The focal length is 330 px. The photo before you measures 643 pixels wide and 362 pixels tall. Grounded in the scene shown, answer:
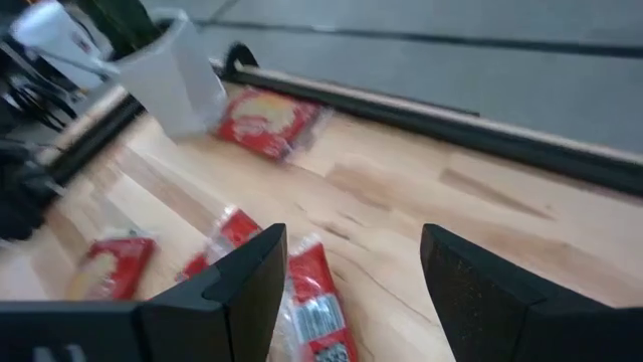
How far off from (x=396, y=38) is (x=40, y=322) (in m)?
2.198

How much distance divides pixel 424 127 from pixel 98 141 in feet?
1.820

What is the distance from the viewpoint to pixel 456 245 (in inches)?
3.40

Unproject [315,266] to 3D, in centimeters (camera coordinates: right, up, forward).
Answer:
(-0.8, -7.0, 27.2)

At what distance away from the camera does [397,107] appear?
0.395 m

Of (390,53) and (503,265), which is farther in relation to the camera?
(390,53)

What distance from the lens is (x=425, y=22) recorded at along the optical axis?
199.7 cm

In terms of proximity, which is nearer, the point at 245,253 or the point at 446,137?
the point at 245,253

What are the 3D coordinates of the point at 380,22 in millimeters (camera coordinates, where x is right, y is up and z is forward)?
(359, 1060, 2148)

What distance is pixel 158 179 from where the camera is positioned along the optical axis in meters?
0.481

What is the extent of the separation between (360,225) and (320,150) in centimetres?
12.3

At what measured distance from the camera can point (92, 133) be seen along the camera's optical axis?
23.27 inches

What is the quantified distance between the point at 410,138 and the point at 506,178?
0.366 ft

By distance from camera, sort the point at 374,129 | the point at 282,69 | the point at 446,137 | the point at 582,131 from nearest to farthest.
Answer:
1. the point at 446,137
2. the point at 374,129
3. the point at 582,131
4. the point at 282,69

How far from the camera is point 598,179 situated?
0.281 meters

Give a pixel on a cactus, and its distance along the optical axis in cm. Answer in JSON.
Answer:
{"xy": [177, 73], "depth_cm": 44.4}

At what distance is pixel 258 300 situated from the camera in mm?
74

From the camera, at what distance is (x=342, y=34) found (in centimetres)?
220.9
